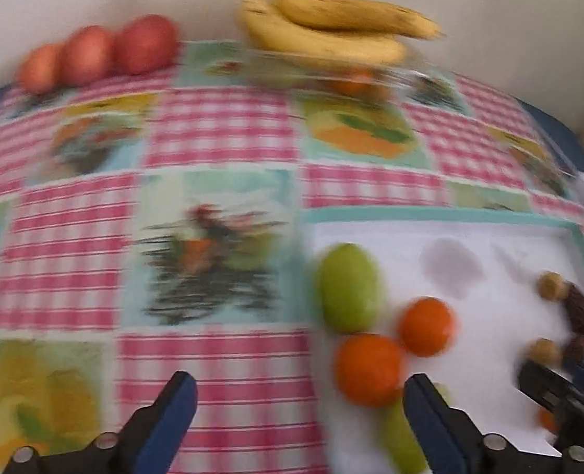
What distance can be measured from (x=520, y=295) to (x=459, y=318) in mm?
74

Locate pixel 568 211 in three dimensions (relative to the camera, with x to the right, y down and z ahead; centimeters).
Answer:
(32.4, -4.7, 27.6)

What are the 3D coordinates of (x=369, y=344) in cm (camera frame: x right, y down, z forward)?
(3.9, 5.3, 15.0)

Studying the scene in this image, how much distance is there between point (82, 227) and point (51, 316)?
0.069 metres

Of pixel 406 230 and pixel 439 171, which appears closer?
pixel 406 230

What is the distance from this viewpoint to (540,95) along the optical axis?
1.364 feet

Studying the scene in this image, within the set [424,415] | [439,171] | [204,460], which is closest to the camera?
[424,415]

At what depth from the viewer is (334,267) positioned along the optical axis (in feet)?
0.543

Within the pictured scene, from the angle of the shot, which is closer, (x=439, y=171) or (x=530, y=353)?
(x=530, y=353)

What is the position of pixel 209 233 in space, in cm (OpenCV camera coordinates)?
(-5.5, -0.3, 20.9)

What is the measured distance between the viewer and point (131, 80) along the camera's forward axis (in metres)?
0.304

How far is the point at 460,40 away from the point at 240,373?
50.7 centimetres

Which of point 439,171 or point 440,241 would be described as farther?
point 439,171

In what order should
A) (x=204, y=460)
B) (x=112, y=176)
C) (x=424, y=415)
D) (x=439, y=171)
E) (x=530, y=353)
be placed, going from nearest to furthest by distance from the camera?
1. (x=424, y=415)
2. (x=204, y=460)
3. (x=530, y=353)
4. (x=112, y=176)
5. (x=439, y=171)

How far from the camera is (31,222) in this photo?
196 mm

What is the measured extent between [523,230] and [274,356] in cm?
24.3

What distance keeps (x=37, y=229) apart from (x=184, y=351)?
161 millimetres

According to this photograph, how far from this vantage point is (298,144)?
0.830 ft

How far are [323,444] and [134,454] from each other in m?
0.126

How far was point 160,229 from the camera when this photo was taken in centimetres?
20.6

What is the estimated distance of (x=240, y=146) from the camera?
0.806 feet

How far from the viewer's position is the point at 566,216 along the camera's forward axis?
0.889 ft

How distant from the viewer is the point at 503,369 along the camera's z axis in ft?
0.582
